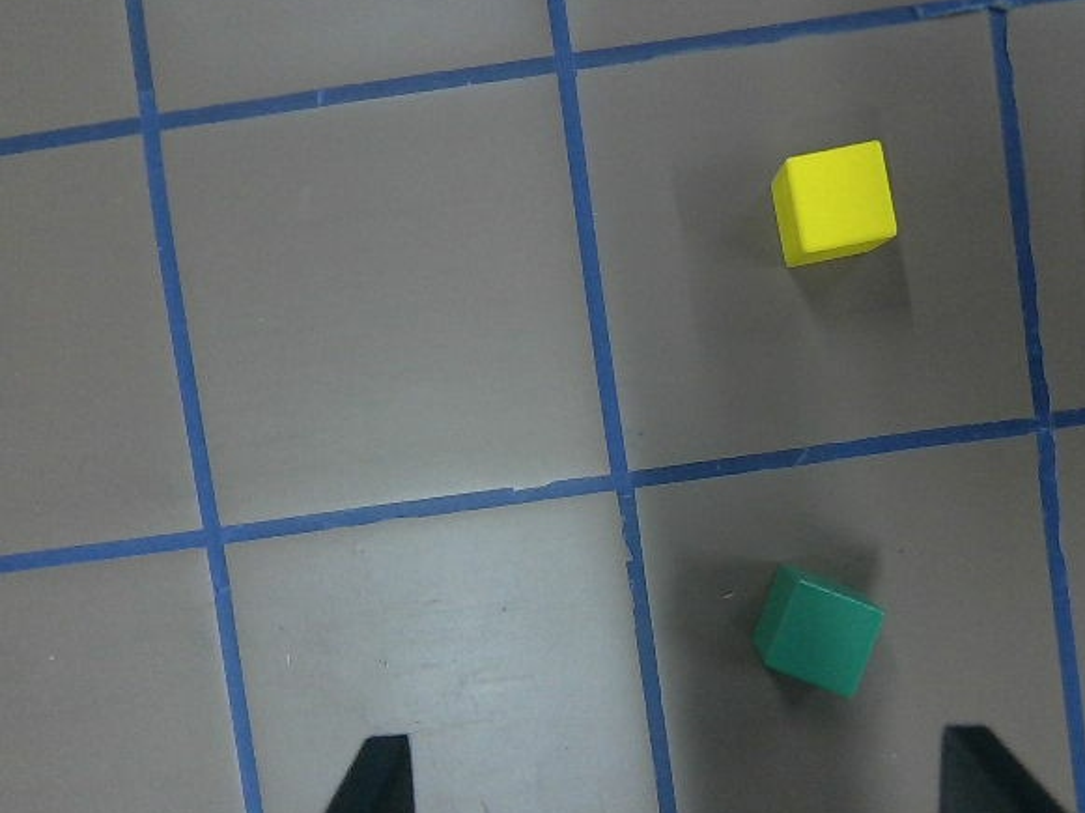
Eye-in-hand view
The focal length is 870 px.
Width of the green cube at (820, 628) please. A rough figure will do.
6 cm
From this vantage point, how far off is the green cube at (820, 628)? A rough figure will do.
44 cm
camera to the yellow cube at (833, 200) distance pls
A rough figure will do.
44 cm
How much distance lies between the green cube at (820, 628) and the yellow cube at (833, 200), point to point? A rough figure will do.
22 cm
